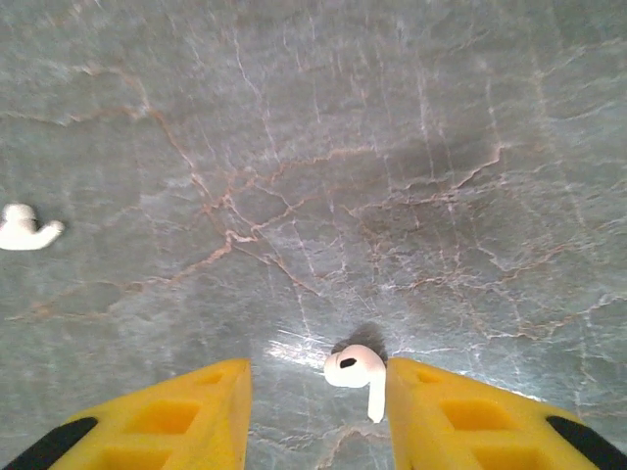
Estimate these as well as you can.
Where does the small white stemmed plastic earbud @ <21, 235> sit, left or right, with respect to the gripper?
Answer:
Left.
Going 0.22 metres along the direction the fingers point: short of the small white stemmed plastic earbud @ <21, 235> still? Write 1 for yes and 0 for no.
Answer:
0
